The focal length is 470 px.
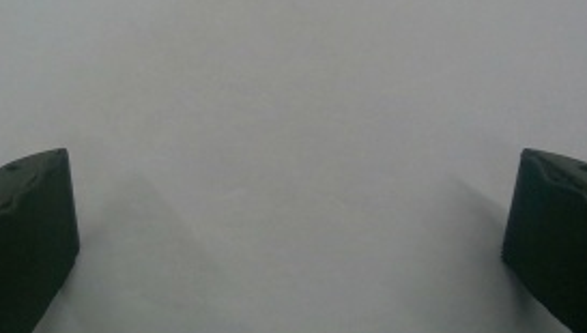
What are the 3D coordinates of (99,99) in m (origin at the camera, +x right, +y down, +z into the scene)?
(-0.047, -0.016, 0.109)

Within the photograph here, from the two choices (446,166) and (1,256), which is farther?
(446,166)

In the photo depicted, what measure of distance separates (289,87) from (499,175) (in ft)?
0.172

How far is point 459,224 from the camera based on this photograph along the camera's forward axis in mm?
105

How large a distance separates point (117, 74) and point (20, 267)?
60 mm

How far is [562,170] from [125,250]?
8.1 centimetres

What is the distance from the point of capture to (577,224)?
0.075 meters

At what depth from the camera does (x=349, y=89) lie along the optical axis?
11.6cm

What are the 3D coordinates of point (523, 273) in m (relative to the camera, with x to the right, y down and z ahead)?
(0.042, 0.020, 0.091)

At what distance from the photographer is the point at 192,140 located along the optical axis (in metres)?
0.107

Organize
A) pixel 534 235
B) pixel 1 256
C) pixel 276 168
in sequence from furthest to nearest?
pixel 276 168, pixel 534 235, pixel 1 256

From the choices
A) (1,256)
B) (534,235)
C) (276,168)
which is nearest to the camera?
(1,256)

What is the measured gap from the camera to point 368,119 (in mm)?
114

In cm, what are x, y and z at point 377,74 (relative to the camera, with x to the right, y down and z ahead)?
(2.1, -2.3, 11.9)

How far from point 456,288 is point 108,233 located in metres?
0.073

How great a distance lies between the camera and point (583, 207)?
0.074m

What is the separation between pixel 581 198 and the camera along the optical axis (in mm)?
74

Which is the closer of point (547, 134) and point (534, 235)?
point (534, 235)

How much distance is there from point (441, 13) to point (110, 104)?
0.296 ft

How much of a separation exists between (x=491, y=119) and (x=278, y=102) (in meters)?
0.051

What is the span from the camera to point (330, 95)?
0.115 meters

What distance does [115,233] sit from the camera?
0.097 metres

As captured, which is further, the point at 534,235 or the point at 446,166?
the point at 446,166
